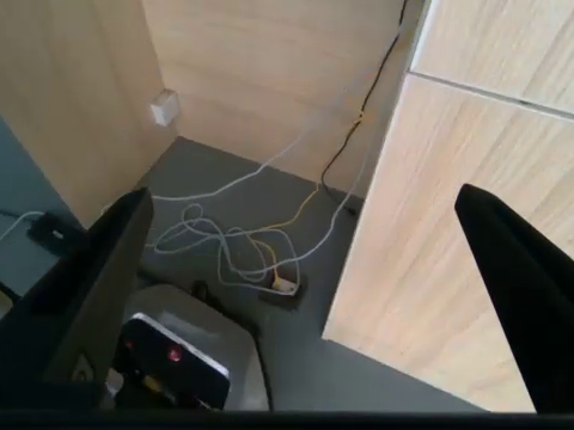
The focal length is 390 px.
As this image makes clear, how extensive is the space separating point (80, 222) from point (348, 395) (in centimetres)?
86.3

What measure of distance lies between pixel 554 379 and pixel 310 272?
1.035 metres

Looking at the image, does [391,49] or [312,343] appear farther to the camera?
[312,343]

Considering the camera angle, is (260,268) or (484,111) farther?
(260,268)

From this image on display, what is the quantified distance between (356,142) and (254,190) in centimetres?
36.8

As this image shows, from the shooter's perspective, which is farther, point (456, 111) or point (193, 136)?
point (193, 136)

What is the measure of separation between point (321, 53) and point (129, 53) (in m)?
0.522

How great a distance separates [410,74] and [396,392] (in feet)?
2.704

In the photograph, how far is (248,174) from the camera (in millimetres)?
1283

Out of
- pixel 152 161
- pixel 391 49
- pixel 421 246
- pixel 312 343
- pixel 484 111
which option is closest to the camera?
pixel 484 111

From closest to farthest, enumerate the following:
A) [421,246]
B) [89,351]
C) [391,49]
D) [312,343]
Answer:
[89,351], [421,246], [391,49], [312,343]

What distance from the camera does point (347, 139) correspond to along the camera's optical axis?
1.070m

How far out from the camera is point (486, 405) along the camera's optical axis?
913 mm

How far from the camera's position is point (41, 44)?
0.818 meters

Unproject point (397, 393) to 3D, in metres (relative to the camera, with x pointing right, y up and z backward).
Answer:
(0.262, -0.424, -0.938)

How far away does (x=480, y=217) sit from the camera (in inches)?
4.41

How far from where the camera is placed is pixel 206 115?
124.2 cm

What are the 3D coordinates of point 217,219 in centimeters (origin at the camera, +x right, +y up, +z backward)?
(-21.5, -1.2, -120.8)

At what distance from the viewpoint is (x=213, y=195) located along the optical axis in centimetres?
125.1

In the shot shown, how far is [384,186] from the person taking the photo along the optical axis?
0.462 metres

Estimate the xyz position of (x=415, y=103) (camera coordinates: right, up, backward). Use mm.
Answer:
(116, 102, -358)

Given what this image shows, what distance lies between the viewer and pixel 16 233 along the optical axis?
1172 mm

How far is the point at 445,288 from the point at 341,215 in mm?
610
